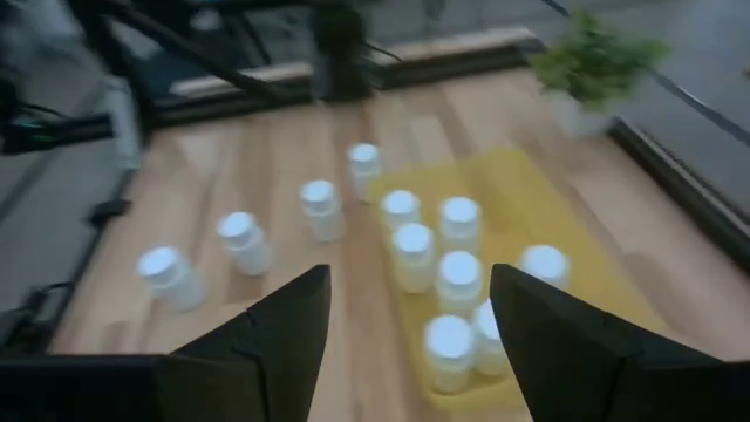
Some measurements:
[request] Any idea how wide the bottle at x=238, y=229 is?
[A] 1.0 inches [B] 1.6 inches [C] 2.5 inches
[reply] B
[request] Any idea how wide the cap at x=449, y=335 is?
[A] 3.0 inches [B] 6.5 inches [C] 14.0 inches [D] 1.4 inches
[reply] D
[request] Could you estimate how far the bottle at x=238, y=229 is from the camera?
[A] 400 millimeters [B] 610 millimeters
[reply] A
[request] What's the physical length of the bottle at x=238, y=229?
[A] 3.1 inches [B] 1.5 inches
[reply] A
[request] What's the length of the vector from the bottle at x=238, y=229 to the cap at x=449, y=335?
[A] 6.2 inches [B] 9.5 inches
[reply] B
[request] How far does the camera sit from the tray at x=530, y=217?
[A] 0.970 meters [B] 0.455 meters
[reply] B
